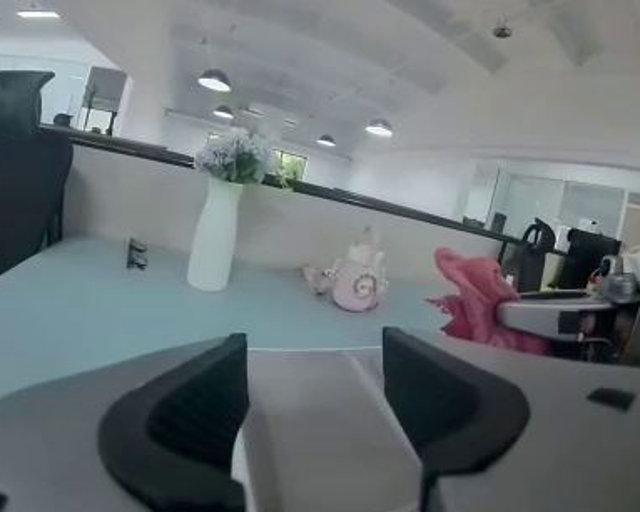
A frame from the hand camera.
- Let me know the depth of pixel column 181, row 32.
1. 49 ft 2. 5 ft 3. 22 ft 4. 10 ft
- 4. 10 ft
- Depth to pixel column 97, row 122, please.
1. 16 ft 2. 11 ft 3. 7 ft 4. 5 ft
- 2. 11 ft
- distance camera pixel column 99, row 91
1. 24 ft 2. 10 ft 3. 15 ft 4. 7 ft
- 2. 10 ft
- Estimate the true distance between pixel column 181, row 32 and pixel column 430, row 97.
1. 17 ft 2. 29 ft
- 1. 17 ft
